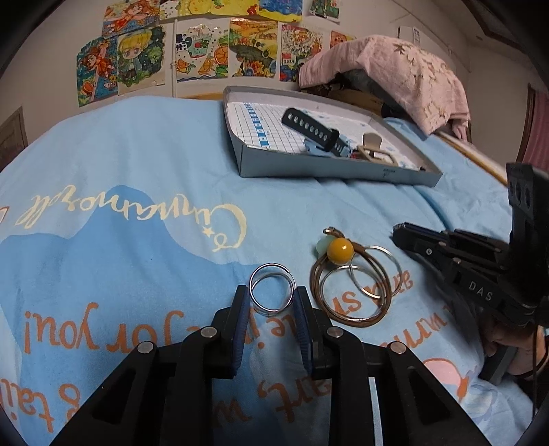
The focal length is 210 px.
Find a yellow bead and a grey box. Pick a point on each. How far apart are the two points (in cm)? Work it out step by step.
Yellow bead: at (340, 253), depth: about 12.9 cm
Grey box: at (254, 161), depth: about 18.7 cm
Difference across the image: about 10.0 cm
Depth difference = 18.7 - 12.9 = 5.8 cm
Distance = sqrt(difference across the image^2 + depth difference^2) = sqrt(10.0^2 + 5.8^2) = 11.6 cm
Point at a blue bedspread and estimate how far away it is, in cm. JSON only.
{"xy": [132, 226], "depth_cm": 11.1}
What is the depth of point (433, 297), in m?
0.125
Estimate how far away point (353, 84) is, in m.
0.664
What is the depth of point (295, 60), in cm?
84.9
